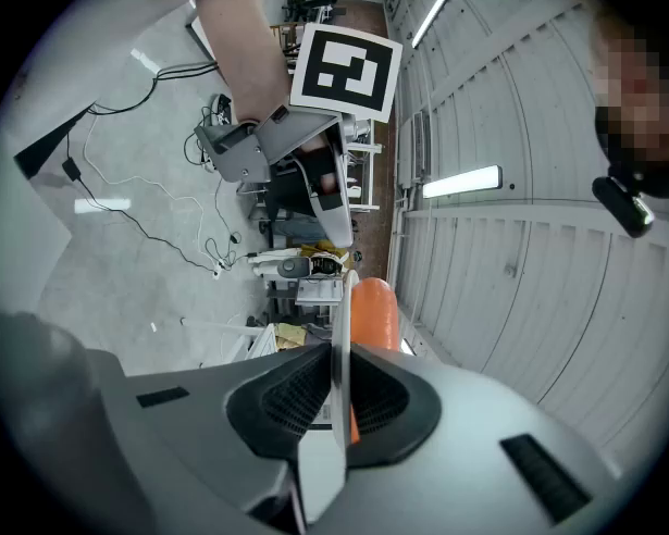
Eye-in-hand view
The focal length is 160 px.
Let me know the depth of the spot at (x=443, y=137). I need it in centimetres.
186.8 cm, roughly.
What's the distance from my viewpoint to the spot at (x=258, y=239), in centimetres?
Close to 271.7 cm.
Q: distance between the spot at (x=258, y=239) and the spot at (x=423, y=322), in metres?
3.281 m or so.
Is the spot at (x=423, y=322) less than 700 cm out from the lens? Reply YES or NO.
YES
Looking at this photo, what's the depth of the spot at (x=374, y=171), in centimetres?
299.9 cm or so.
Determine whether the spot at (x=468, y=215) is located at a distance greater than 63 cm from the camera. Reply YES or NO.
YES
